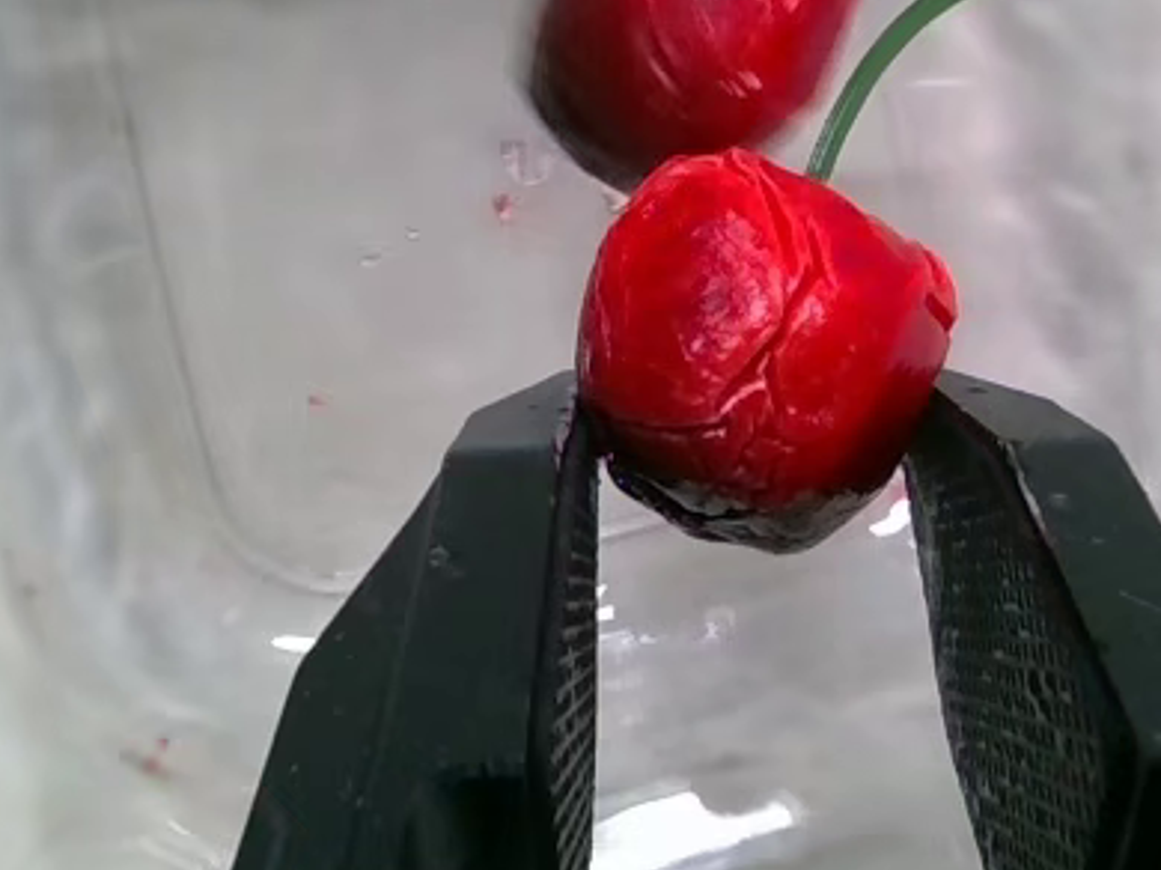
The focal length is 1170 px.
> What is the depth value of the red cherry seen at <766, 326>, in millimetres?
about 83 mm
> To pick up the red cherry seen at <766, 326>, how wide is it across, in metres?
about 0.027 m
